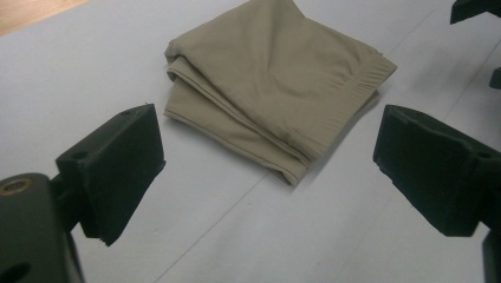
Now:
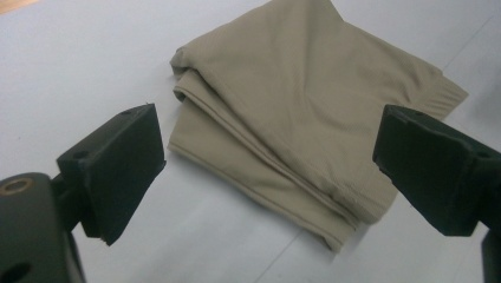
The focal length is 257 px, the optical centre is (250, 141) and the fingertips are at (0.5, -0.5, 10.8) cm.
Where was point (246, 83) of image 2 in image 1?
[222, 64]
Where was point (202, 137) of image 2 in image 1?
[189, 104]
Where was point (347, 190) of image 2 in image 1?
[297, 135]
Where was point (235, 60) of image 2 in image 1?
[214, 48]
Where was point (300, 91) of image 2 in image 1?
[265, 69]
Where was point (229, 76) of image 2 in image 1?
[209, 59]
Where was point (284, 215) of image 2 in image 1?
[252, 158]
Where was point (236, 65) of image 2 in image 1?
[214, 51]
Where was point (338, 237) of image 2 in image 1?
[293, 172]
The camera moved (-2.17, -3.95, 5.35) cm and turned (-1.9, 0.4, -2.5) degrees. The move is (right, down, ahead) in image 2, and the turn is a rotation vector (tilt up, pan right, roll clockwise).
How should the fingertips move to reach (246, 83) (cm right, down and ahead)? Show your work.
Same point in image 1: (222, 64)
Lens distortion: small
Without the rotation = (222, 64) rotated by (1.9, -0.4, 2.5) degrees = (223, 53)
Shift in y = 53 - 83 = -30 px
Pixels from centre = 53 - 141 = -88 px
Depth = (focal length × move down - pixels from centre × move ahead) / shift = (257 × (-3.95) - (-88) × 5.35) / (-30) = (-1015.15 - (-470.8)) / (-30) = -544.35 / (-30) = 18.1 cm
Right of the camera = (x - centre x) × depth / focal length = (246 - 250) × 18.1 / 257 = -0.3 cm
Down from the camera = (y - centre y) × depth / focal length = (83 - 141) × 18.1 / 257 = -4.1 cm
From the fingertips = (right, down, depth) - fingertips = (-0.3, -4.1, 18.1) - (0.5, -0.5, 10.8) = (-0.8, -3.6, 7.3) cm
Would closing now pinch that exact spot? no
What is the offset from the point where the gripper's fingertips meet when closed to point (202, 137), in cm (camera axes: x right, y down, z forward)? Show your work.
Same point in image 1: (189, 104)
Lens distortion: small
Without the rotation = (189, 104) rotated by (1.9, -0.4, 2.5) degrees = (189, 92)
Shift in y = 92 - 137 = -45 px
Pixels from centre = 92 - 141 = -49 px
Depth = (focal length × move down - pixels from centre × move ahead) / shift = (257 × (-3.95) - (-49) × 5.35) / (-45) = (-1015.15 - (-262.15)) / (-45) = -753 / (-45) = 16.7 cm
Right of the camera = (x - centre x) × depth / focal length = (202 - 250) × 16.7 / 257 = -3.1 cm
Down from the camera = (y - centre y) × depth / focal length = (137 - 141) × 16.7 / 257 = -0.3 cm
From the fingertips = (right, down, depth) - fingertips = (-3.1, -0.3, 16.7) - (0.5, -0.5, 10.8) = (-3.6, 0.2, 5.9) cm
Would closing now pinch that exact spot? no
